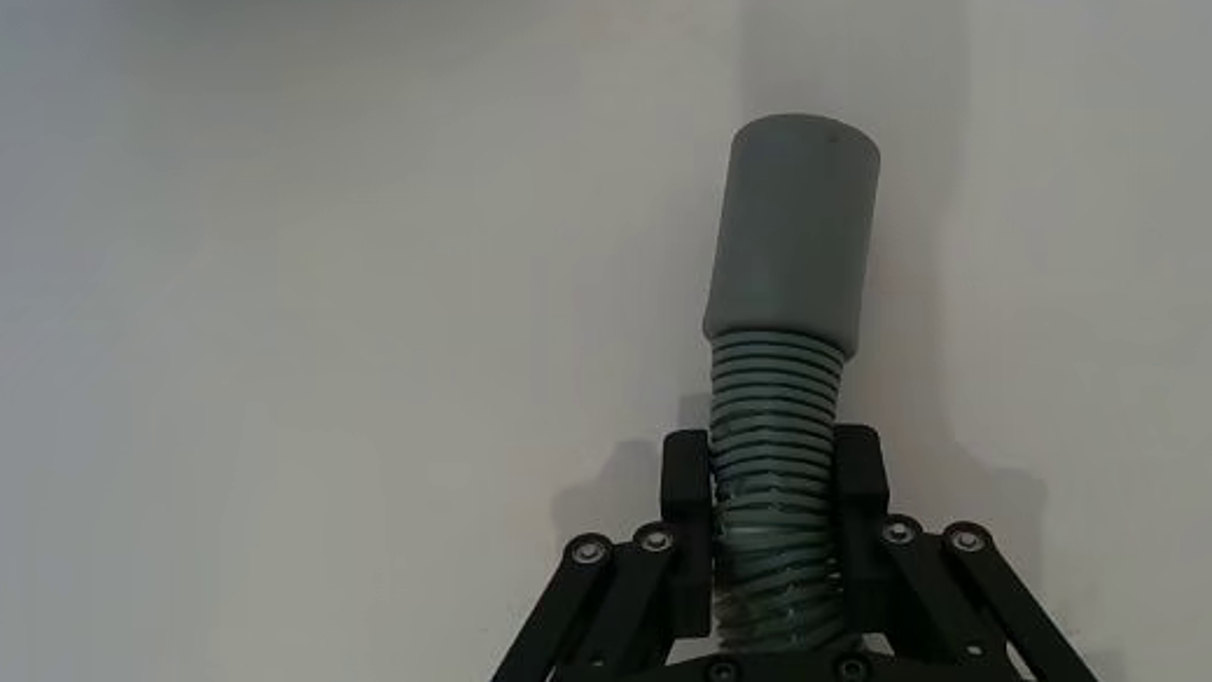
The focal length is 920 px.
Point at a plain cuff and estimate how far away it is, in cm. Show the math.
Location: (799, 237)
Edge pixels: (781, 329), (807, 116)
Apparent size = √((807 - 781)² + (329 - 116)²) = 215 px
Actual size ≈ 4.0 cm
Depth = focal length × actual size / apparent size = 920 × 4.0 / 215 = 17.1 cm
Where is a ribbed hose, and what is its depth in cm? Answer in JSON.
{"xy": [776, 419], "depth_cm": 16.0}
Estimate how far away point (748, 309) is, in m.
0.161
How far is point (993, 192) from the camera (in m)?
0.164
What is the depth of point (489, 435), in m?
0.165
